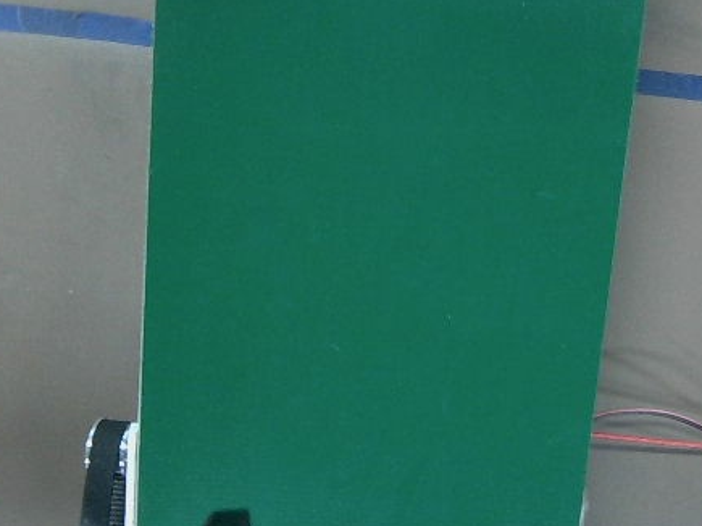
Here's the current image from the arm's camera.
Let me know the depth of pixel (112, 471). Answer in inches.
11 in

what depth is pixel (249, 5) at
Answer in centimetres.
23 cm

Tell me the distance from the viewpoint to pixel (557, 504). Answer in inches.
10 in

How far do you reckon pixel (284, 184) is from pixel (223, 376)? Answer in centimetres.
7 cm

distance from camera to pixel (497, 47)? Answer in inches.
9 in

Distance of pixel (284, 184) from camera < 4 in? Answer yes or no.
no

